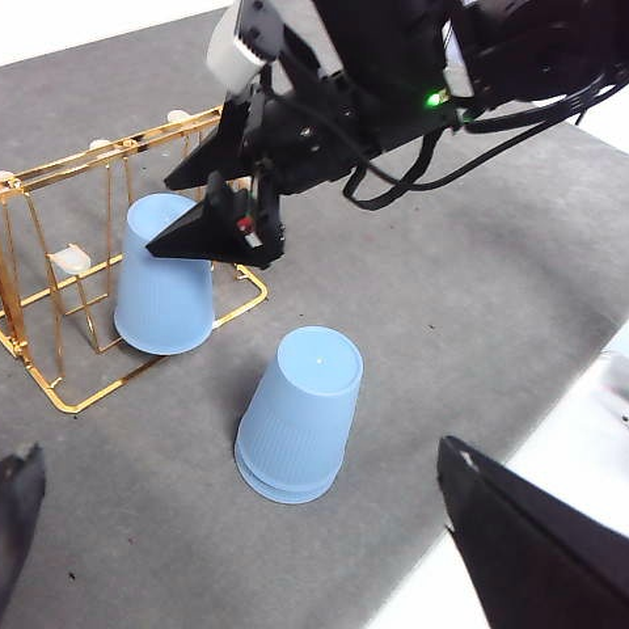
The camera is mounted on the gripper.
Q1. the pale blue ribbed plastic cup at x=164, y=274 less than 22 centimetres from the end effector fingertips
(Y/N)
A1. N

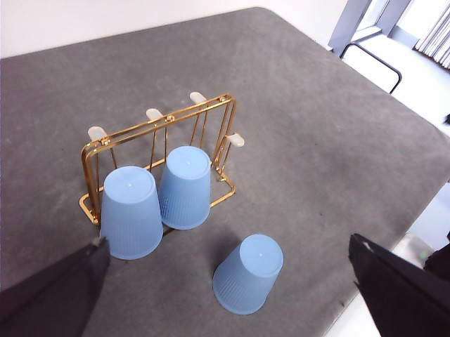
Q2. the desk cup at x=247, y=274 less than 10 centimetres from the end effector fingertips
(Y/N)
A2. N

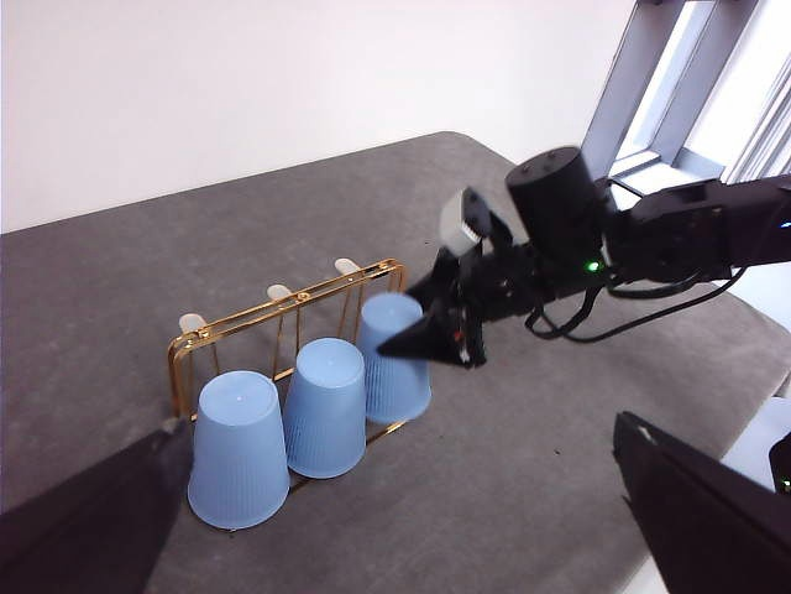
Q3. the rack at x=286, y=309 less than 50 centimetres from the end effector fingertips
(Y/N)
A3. Y

